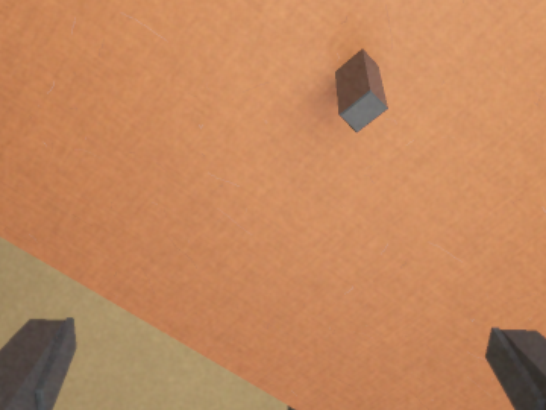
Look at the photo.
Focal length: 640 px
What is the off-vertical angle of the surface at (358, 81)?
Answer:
0 deg.
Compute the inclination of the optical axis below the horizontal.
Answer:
55 deg.
